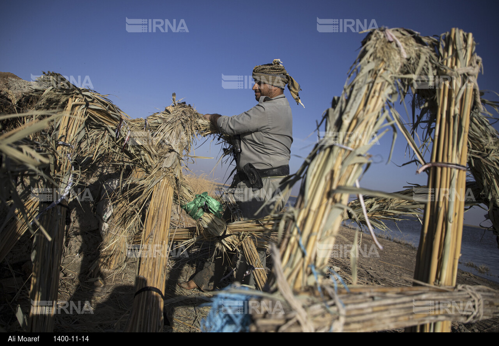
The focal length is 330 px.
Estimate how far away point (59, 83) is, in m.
1.61
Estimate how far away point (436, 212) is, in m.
1.18
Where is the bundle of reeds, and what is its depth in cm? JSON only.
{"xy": [449, 168], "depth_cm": 117.8}
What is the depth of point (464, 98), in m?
1.20
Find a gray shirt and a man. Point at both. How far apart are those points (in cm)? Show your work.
Gray shirt: at (262, 133), depth ≈ 220.6 cm
Man: at (258, 154), depth ≈ 221.5 cm
Offset in the image plane ≈ 14.7 cm
Depth offset = 221.5 - 220.6 = 0.9 cm
Straight-line distance = √(offset in the image plane² + depth offset²) = √(14.7² + 0.9²) = 14.7 cm
